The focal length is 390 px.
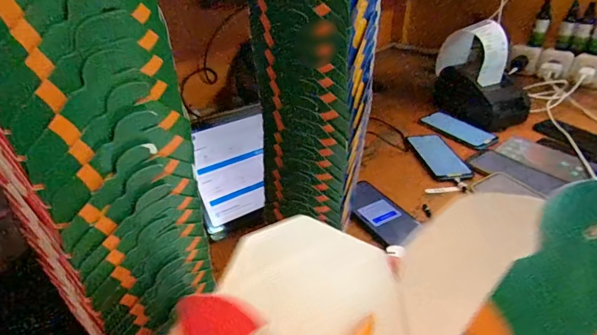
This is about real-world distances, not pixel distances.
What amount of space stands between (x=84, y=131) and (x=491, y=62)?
2.828 feet

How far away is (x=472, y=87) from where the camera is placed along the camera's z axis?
89.5 centimetres

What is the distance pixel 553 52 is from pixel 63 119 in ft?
4.084

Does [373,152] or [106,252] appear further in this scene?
[373,152]

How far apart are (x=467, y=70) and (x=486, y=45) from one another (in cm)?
7.1

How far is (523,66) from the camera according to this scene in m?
1.116

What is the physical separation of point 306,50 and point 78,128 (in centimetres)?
19.9

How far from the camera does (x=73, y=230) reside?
225mm

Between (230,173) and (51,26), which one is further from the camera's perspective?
(230,173)

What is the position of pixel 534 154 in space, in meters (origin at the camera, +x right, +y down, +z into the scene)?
(0.446, -0.024, 0.733)

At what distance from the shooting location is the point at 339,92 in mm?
353

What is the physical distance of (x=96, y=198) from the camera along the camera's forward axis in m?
0.224

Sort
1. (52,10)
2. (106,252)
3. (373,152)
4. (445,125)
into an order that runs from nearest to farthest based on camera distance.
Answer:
(52,10) → (106,252) → (373,152) → (445,125)

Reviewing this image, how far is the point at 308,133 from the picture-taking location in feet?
1.269

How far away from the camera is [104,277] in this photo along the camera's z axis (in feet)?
0.843

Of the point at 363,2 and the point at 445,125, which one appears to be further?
the point at 445,125

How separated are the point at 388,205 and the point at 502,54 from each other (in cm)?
49.5

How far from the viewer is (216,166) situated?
58.6 centimetres

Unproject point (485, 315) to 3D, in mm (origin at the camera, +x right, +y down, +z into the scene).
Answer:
(42, 33, 86)

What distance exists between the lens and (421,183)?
0.704 meters

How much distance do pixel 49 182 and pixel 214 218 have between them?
0.361 meters

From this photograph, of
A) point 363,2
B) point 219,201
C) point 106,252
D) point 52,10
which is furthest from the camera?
point 219,201

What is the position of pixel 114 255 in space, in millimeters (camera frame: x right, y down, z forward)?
(-119, 57, 251)
